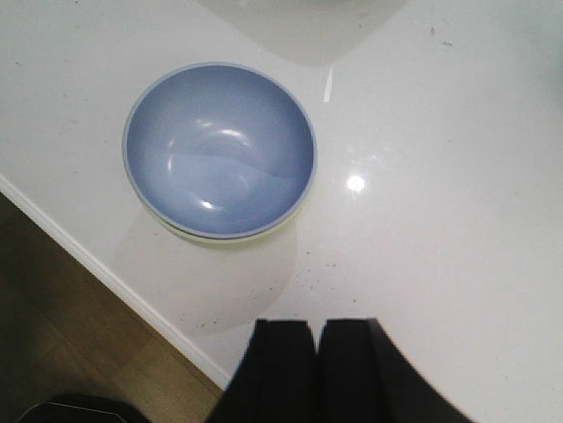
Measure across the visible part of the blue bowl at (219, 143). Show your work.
Actual size ≈ 13.3 cm
Edge pixels: (123, 151), (314, 151)
Apparent size = 314 − 123 = 191 px
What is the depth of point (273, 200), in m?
0.376
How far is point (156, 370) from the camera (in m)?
1.056
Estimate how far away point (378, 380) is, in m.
0.090
